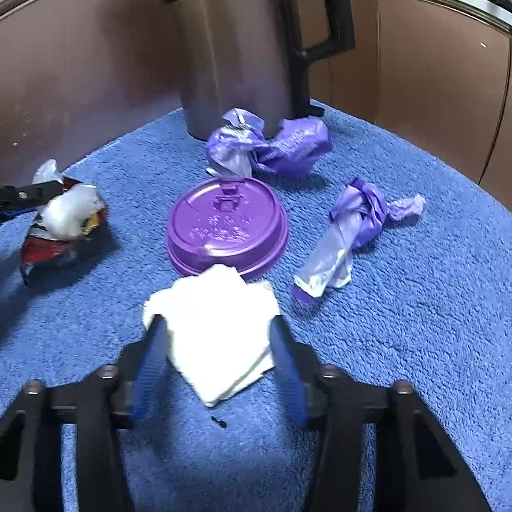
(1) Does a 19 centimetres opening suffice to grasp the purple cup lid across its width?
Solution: yep
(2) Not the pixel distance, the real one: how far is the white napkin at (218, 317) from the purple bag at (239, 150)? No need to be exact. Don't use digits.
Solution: twelve centimetres
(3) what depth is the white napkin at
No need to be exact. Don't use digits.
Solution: thirteen centimetres
